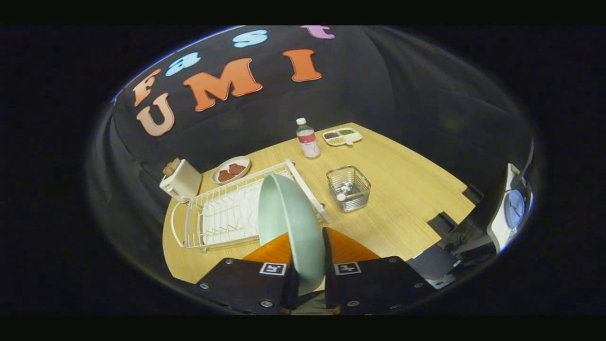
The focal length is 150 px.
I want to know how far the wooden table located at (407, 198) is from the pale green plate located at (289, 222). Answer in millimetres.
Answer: ~379 mm
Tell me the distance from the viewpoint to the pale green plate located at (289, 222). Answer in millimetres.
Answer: ~96 mm
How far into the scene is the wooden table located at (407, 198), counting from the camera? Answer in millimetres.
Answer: ~349 mm
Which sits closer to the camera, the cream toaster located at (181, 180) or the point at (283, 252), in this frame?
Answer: The point at (283, 252)
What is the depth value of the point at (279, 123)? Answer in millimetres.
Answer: ~773 mm
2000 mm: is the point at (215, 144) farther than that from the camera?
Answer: No
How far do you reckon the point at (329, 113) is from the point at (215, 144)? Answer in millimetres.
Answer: ~673 mm
